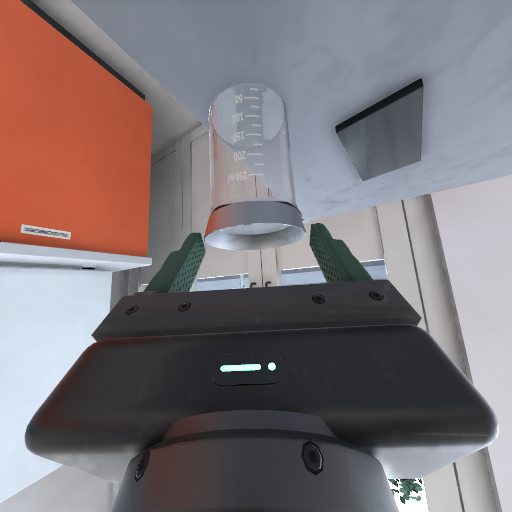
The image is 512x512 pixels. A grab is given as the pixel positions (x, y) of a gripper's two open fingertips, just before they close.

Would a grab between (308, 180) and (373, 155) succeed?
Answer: No

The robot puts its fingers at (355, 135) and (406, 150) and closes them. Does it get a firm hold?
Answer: No

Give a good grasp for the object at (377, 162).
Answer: [[341, 162], [436, 120]]

